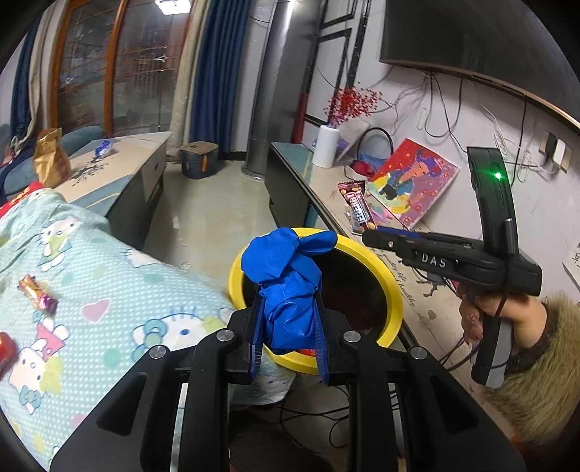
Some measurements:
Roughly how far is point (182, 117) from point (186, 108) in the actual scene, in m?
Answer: about 0.090 metres
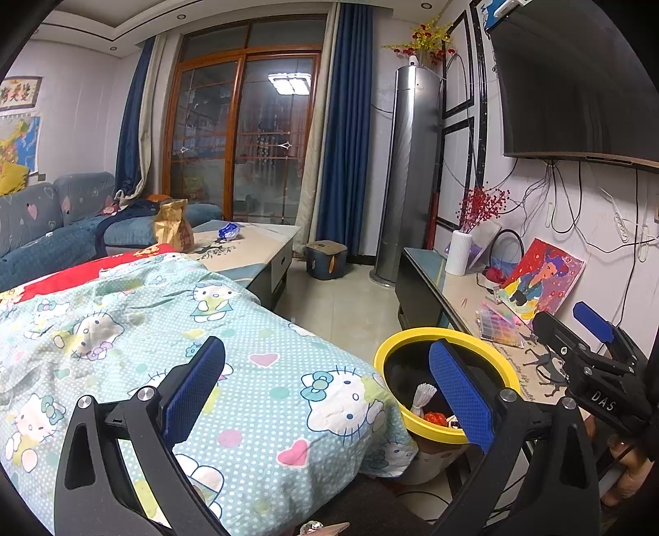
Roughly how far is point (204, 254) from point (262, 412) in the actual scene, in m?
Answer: about 0.991 metres
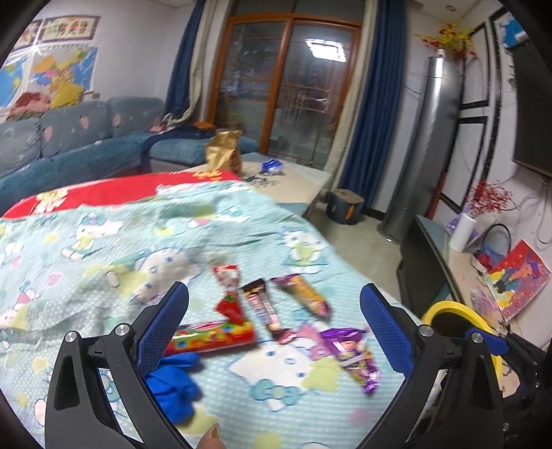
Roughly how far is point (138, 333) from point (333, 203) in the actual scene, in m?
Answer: about 1.862 metres
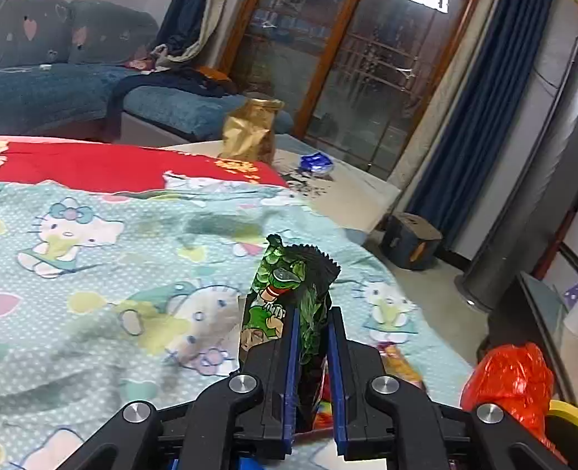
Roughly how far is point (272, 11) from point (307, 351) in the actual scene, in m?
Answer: about 2.868 metres
